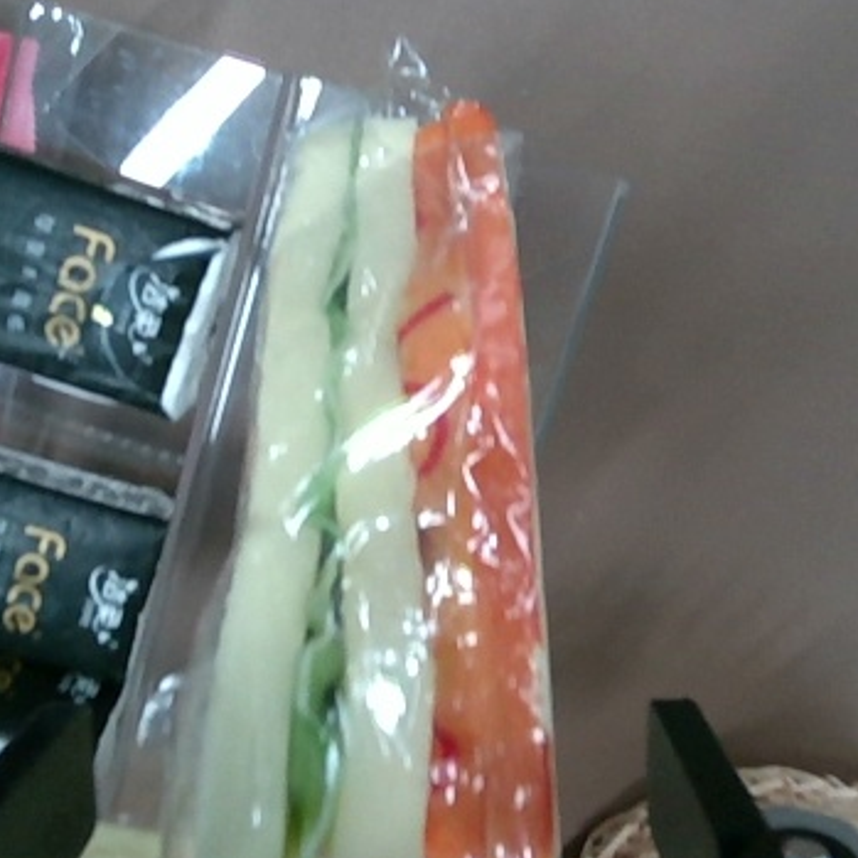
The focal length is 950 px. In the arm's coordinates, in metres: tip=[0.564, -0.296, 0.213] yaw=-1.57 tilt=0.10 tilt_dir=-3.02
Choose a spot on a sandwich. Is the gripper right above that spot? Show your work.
Sandwich: pixel (379, 532)
Spot straight below the gripper: (379, 710)
Error right in the image ≈ 0.001 m
Error up in the image ≈ 0.032 m
Image right, in the arm's axes = (cos(yaw), sin(yaw)) = (cos(-1.57), sin(-1.57)) = (0.001, -1.000)
Image up, in the arm's axes = (-sin(yaw), cos(yaw)) = (1.000, 0.001)
Move = error right · image right + error up · image up = 0.001 · (0.001, -1.000) + 0.032 · (1.000, 0.001) = (0.032, -0.001) m
Goal = tip + move = (0.564, -0.296) + (0.032, -0.001) = (0.596, -0.297) m
Length of the move = √(0.032² + (-0.001)²) = 0.032 m
Lined up (within 0.02 m)? 0.032 ≥ 0.02, so no
